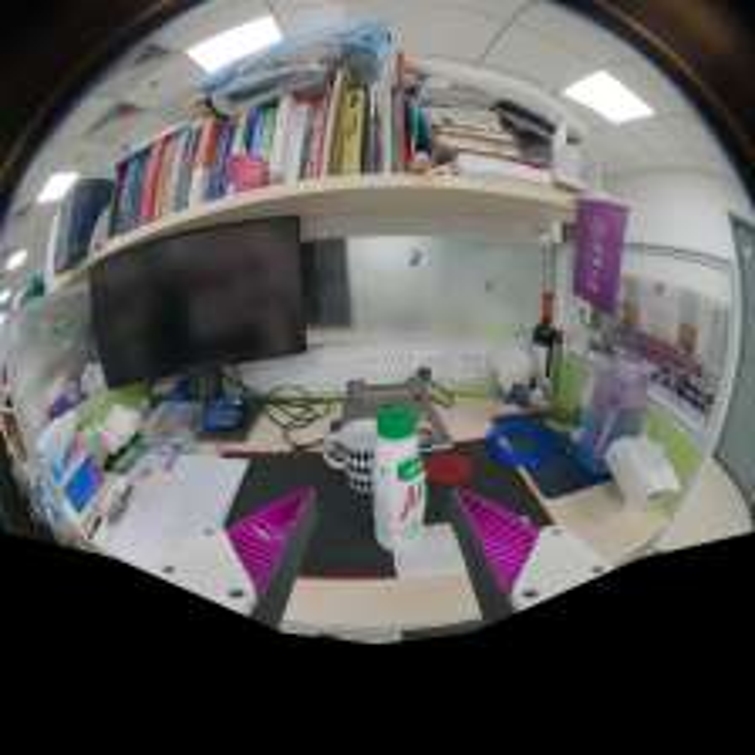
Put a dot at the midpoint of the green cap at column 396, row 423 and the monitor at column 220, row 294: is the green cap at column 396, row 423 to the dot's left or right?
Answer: Right
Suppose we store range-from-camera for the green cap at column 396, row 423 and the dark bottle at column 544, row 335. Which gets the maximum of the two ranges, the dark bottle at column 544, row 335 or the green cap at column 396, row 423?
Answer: The dark bottle
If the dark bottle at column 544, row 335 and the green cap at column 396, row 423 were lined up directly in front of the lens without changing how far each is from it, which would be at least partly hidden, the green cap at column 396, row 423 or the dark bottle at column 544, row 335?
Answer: The dark bottle
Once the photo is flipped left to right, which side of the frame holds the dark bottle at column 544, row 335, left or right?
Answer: Left
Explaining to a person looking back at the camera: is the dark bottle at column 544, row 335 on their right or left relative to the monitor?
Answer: Left
